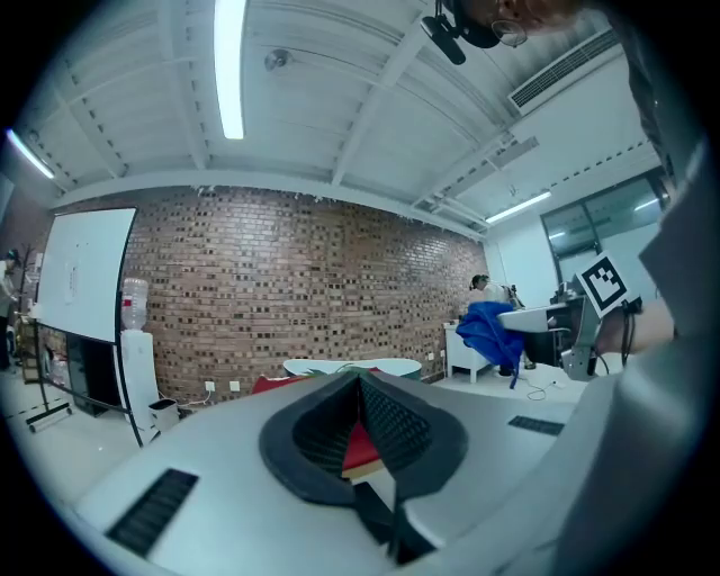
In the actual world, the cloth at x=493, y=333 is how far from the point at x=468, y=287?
~3762 mm.
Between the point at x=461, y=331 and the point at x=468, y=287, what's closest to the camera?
The point at x=461, y=331.
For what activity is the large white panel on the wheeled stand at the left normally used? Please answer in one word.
Writing
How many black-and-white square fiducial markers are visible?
One
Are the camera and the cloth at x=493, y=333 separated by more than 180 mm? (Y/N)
Y.
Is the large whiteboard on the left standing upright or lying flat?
Standing upright
